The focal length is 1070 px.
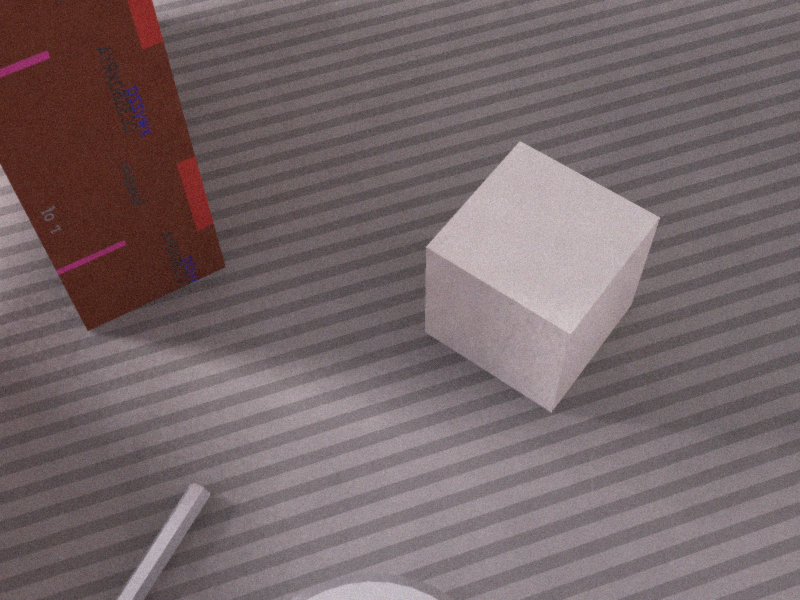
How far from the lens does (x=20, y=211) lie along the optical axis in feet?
1.468

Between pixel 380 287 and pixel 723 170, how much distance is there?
15.6cm

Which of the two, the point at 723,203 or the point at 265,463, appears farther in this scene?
the point at 723,203

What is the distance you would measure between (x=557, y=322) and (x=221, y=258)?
5.74 inches

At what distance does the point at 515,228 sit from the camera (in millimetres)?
368

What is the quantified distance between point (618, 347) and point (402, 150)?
128 millimetres

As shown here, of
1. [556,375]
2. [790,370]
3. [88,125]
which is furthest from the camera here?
[790,370]

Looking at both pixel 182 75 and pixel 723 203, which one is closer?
pixel 723 203

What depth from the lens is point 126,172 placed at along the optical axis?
1.179ft

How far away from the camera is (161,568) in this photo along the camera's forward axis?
0.362 metres

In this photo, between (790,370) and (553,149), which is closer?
(790,370)

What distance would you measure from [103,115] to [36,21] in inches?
1.74

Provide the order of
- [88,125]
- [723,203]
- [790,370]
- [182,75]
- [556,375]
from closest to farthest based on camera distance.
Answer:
[88,125] → [556,375] → [790,370] → [723,203] → [182,75]

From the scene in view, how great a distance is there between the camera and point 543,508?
1.233ft

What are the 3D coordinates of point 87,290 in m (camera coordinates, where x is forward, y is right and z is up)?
(0.396, -0.116, 0.004)

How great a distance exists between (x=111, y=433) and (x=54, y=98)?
0.433 ft

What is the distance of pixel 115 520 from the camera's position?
376 millimetres

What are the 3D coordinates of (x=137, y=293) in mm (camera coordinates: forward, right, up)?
(413, -101, 3)

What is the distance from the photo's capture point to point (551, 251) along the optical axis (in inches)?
14.30

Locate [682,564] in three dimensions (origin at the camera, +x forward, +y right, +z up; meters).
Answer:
(0.365, 0.096, -0.090)

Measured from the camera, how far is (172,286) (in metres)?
0.422

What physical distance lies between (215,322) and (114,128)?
10.1 centimetres

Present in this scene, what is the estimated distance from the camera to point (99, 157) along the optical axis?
348 mm
